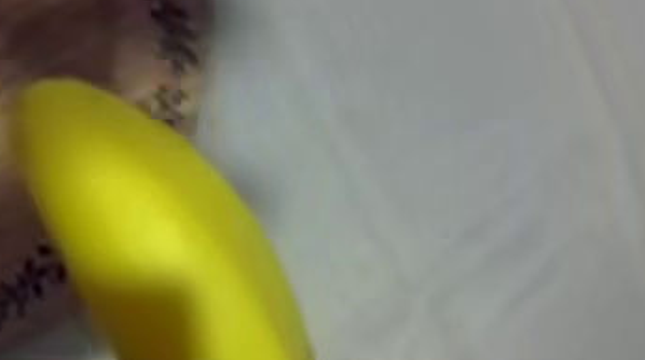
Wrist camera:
Point column 384, row 316 or point column 168, row 51: which one is nearer the camera? Answer in JSON. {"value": "point column 168, row 51"}
In this picture, how far from the camera is point column 550, row 329 (millimeters)? Answer in JSON. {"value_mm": 459}
Between point column 314, row 10 and point column 168, row 51, how far is it (millimeters)? Answer in JSON. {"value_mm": 87}
Of point column 314, row 10 and point column 578, row 68, which has the smaller depth? Answer in JSON. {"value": "point column 314, row 10"}
